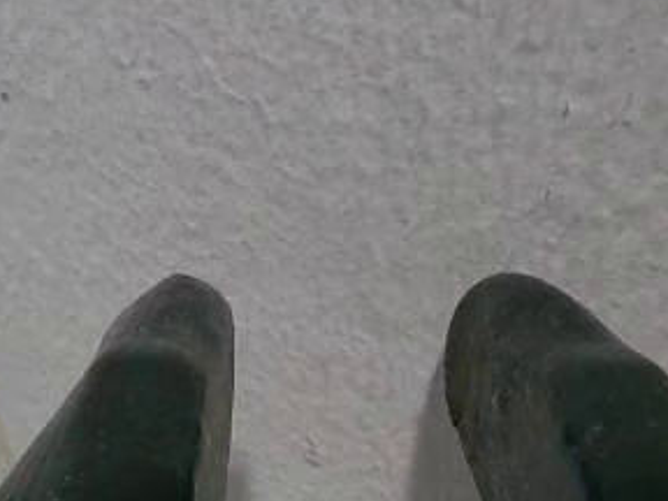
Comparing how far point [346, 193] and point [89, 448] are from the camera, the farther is point [346, 193].
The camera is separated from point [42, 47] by 12.6 centimeters.
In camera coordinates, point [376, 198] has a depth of 11.2 centimeters.
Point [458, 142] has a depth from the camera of 10.3 centimeters.
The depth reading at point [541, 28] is 9.2 centimeters.
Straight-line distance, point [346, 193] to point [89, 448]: 5.5 centimeters.
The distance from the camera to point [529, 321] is 10.4 centimeters.
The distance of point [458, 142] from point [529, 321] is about 2.1 centimeters.
